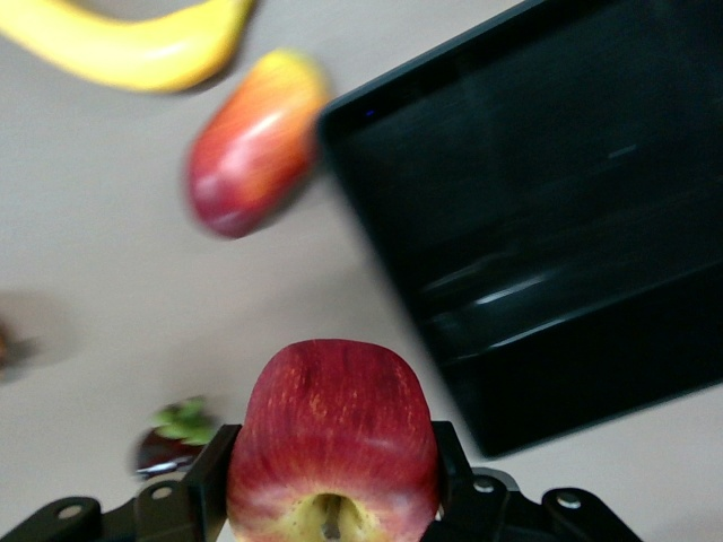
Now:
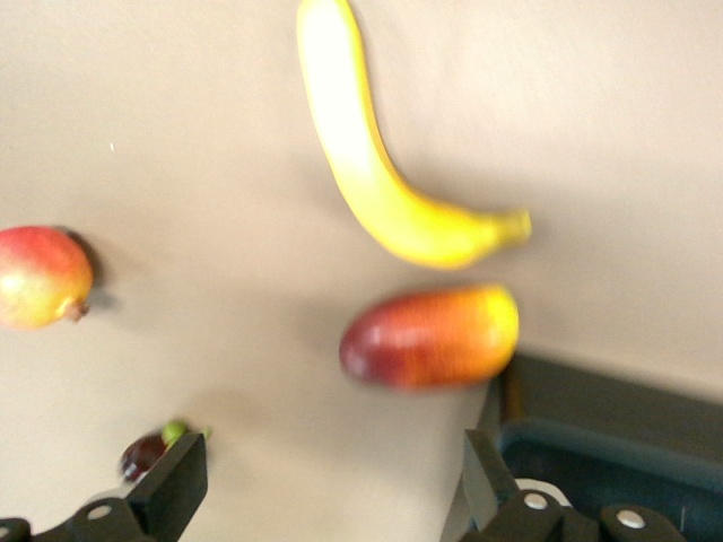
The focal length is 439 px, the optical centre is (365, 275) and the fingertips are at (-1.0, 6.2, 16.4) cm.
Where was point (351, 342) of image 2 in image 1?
[199, 201]
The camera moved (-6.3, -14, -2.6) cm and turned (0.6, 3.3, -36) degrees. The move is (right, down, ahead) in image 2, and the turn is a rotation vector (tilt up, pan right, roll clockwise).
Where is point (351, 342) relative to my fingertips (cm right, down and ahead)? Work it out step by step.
In image 1: (199, 201)
Lens distortion: small
Corrected for the turn = (199, 201) rotated by (-0.6, -3.3, 36) degrees = (247, 112)
Parallax in y = 112 - 342 = -230 px
Pixels from centre = 112 - 275 = -163 px
Depth = (focal length * move down - pixels from centre * move ahead) / parallax = (439 * (-14) - (-163) * (-2.6)) / (-230) = (-6146 - 423.8) / (-230) = -6569.8 / (-230) = 28.6 cm
Right of the camera = (x - centre x) * depth / focal length = (351 - 365) * 28.6 / 439 = -0.9 cm
Down from the camera = (y - centre y) * depth / focal length = (342 - 275) * 28.6 / 439 = 4.4 cm
From the fingertips = (right, down, depth) - fingertips = (-0.9, 4.4, 28.6) - (-1.0, 6.2, 16.4) = (0.1, -1.8, 12.2) cm
Between the fingers? no
